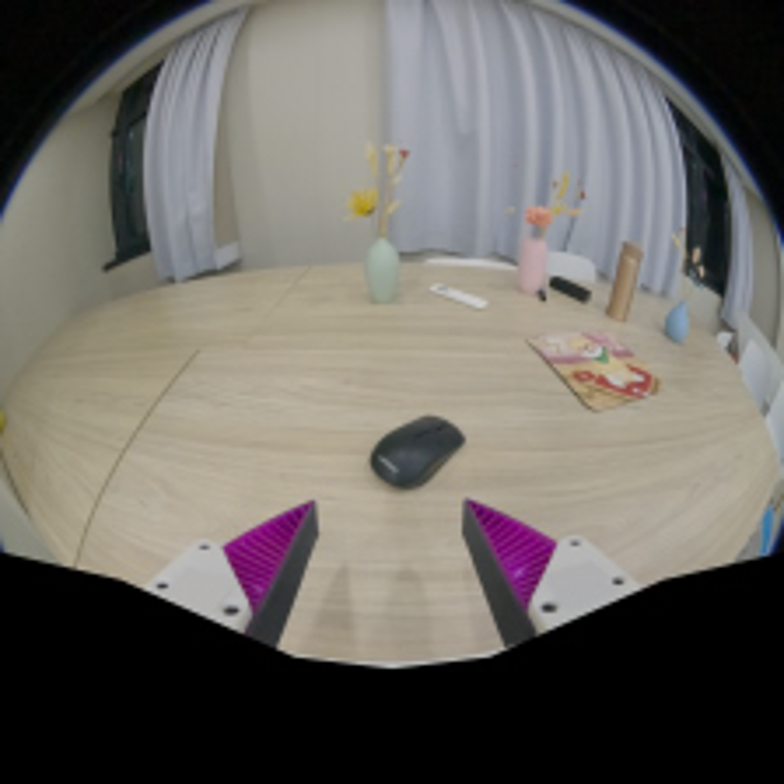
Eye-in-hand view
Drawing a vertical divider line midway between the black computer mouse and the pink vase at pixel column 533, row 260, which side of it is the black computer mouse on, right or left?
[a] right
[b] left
b
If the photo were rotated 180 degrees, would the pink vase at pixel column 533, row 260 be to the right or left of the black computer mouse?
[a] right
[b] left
b
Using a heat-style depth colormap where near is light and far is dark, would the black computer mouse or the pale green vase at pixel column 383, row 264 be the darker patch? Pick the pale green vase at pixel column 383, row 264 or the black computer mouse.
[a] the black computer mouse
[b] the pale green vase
b
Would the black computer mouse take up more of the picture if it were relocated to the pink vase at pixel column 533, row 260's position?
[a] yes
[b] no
b
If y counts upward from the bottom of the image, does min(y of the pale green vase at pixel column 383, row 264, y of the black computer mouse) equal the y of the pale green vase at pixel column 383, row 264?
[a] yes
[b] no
b
